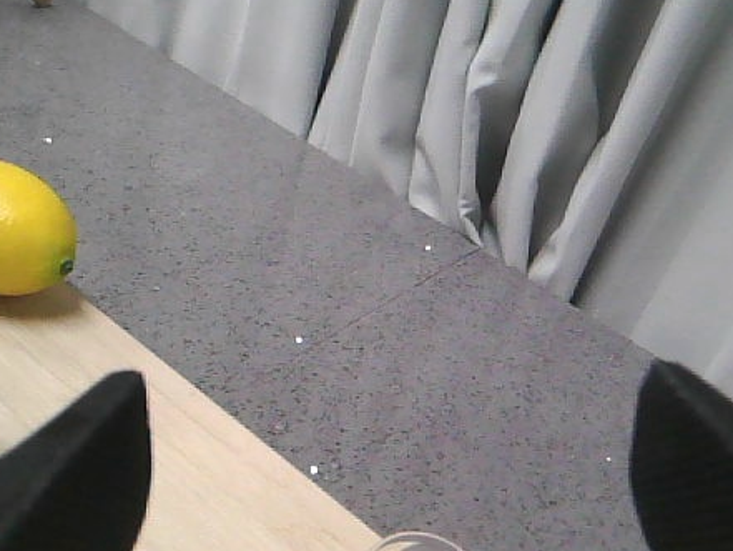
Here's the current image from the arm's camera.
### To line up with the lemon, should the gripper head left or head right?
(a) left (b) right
a

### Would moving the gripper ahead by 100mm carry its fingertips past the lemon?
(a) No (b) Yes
a

